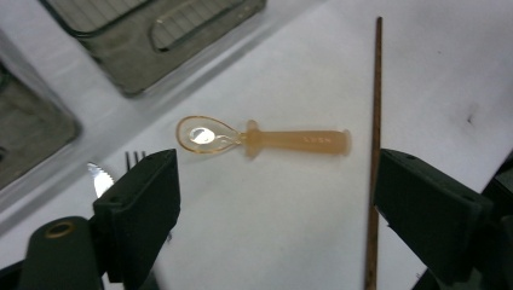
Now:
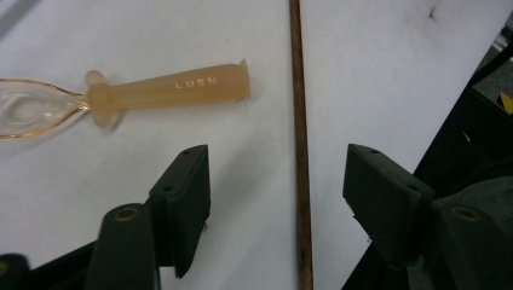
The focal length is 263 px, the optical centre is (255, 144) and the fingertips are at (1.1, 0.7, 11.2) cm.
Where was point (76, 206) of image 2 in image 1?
[220, 206]
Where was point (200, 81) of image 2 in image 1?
[320, 139]
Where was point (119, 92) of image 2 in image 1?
[264, 136]
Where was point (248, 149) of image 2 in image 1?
[337, 190]
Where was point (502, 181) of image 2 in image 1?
out of view
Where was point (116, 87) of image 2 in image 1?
[264, 133]
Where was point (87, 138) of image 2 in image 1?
[235, 162]
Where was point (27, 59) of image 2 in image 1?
[209, 105]
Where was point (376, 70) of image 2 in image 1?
[429, 152]
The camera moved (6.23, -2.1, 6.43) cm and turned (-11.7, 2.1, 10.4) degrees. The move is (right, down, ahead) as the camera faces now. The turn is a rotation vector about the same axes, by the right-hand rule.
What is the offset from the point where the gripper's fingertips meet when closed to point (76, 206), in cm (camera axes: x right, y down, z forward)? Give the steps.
Same point in image 1: (220, 206)
Lens distortion: small
With the camera's turn undone = (220, 206) rotated by (11.7, -2.1, -10.4) degrees = (218, 158)
Shift in x = 218 - 76 = 142 px
Pixels from centre = 218 - 255 = -37 px
Depth = (focal length * move right - pixels from centre * move ahead) / shift = (263 * 6.23 - (-37) * 6.43) / 142 = (1638.49 - (-237.91)) / 142 = 1876.4 / 142 = 13.2 cm
Right of the camera = (x - centre x) * depth / focal length = (76 - 255) * 13.2 / 263 = -9.0 cm
Down from the camera = (y - centre y) * depth / focal length = (206 - 144) * 13.2 / 263 = 3.1 cm
From the fingertips = (right, down, depth) - fingertips = (-9.0, 3.1, 13.2) - (1.1, 0.7, 11.2) = (-10.1, 2.4, 2.0) cm
If I closed now, would that point be between the fingertips? no
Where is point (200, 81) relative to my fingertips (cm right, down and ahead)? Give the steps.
Same point in image 1: (320, 139)
Lens distortion: small
With the camera's turn undone = (320, 139) rotated by (11.7, -2.1, -10.4) degrees = (305, 74)
Shift in x = 305 - 200 = 105 px
Pixels from centre = 305 - 255 = 50 px
Depth = (focal length * move right - pixels from centre * move ahead) / shift = (263 * 6.23 - 50 * 6.43) / 105 = (1638.49 - 321.5) / 105 = 1316.99 / 105 = 12.5 cm
Right of the camera = (x - centre x) * depth / focal length = (200 - 255) * 12.5 / 263 = -2.6 cm
Down from the camera = (y - centre y) * depth / focal length = (81 - 144) * 12.5 / 263 = -3.0 cm
From the fingertips = (right, down, depth) - fingertips = (-2.6, -3.0, 12.5) - (1.1, 0.7, 11.2) = (-3.7, -3.7, 1.3) cm
If I closed now, would that point be between the fingertips? no
